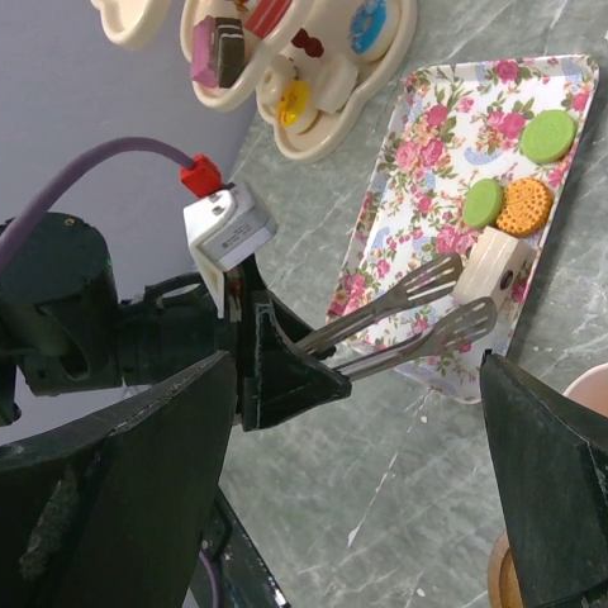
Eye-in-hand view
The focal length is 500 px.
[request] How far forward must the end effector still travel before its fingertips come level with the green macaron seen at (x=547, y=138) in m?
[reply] 0.281
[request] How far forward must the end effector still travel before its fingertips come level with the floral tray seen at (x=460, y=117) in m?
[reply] 0.366
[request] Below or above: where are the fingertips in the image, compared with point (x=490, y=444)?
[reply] above
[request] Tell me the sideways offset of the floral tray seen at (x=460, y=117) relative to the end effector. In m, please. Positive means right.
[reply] 0.085
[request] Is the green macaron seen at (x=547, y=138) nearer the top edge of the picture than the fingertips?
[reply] yes
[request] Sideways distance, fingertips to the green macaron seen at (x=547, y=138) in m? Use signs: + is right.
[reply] 0.144
